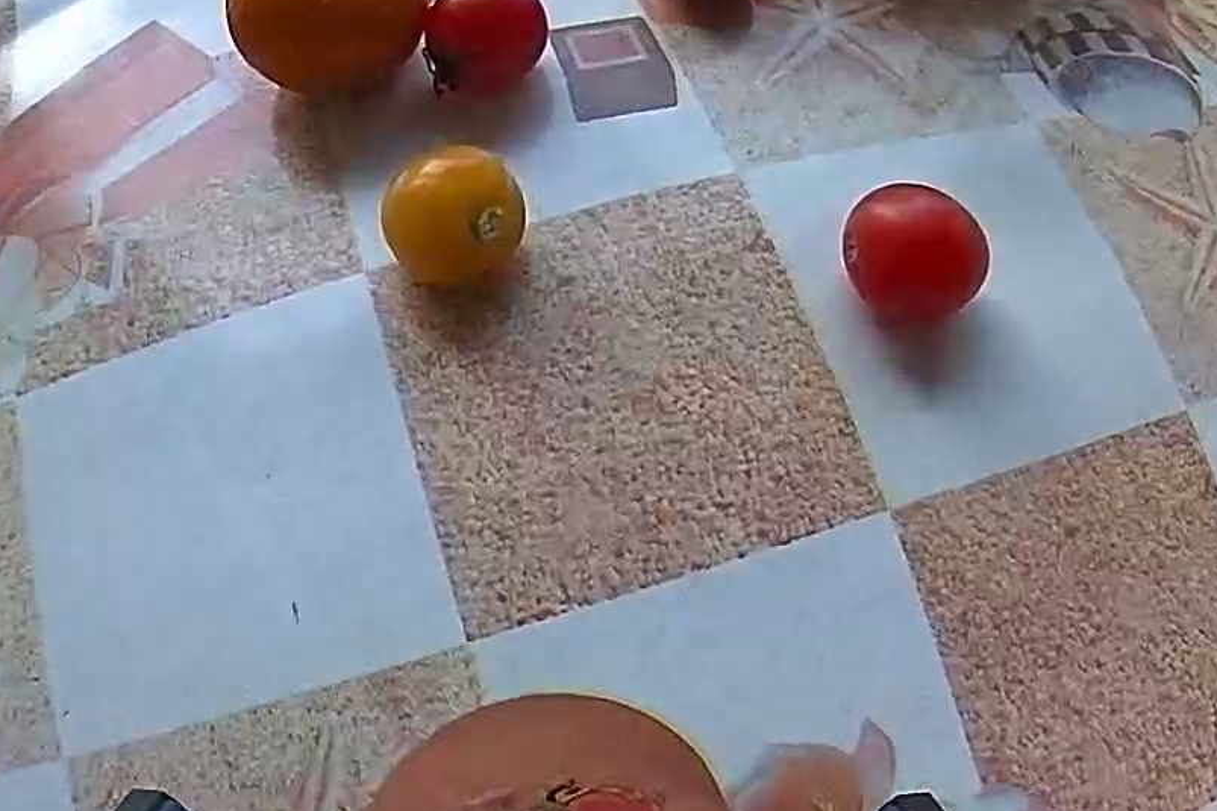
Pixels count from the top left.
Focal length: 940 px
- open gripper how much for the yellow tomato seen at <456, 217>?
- 2.1 cm
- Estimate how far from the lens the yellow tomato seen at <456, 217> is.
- 13.2 cm
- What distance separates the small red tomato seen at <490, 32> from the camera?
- 14.2 cm
